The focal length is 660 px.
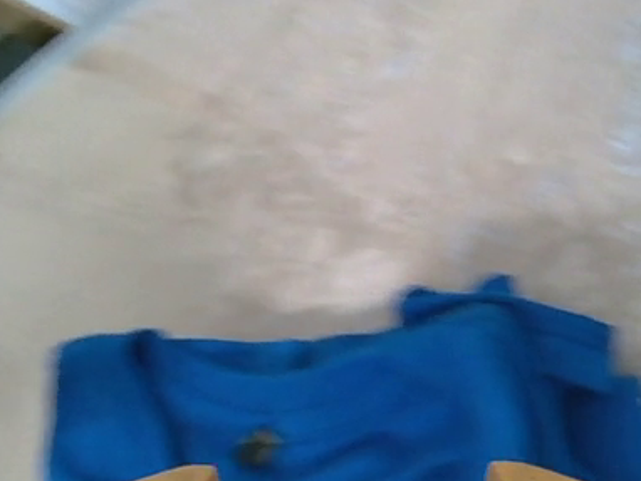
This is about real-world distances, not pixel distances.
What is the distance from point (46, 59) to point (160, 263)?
12.55 inches

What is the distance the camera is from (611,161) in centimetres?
22.3

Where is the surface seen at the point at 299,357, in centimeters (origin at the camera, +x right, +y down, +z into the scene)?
(-0.8, 4.7, 26.5)

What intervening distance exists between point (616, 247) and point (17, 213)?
0.496 metres

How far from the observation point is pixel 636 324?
0.203 m

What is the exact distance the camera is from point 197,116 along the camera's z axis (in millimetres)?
410

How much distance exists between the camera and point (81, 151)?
0.509 metres

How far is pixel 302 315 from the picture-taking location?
30.5 cm

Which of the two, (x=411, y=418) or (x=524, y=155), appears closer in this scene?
(x=411, y=418)

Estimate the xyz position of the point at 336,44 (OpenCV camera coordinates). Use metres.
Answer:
(0.008, -0.099, 0.337)

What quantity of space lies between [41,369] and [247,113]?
242 mm

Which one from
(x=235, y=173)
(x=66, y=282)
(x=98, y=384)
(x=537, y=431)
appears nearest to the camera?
(x=537, y=431)

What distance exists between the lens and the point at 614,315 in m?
0.208

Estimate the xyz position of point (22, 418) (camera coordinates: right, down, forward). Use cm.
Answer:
(-20.8, 12.5, 46.7)

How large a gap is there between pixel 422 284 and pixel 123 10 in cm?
37.9

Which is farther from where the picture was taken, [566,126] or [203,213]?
[203,213]

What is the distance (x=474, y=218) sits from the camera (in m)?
0.255

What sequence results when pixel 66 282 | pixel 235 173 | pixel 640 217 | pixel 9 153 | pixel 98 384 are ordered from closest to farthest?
pixel 640 217
pixel 98 384
pixel 235 173
pixel 66 282
pixel 9 153

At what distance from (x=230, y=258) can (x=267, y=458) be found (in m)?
0.131

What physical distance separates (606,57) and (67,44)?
19.09 inches

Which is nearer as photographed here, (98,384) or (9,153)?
(98,384)

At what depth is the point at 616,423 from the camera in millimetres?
183

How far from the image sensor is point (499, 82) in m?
0.263
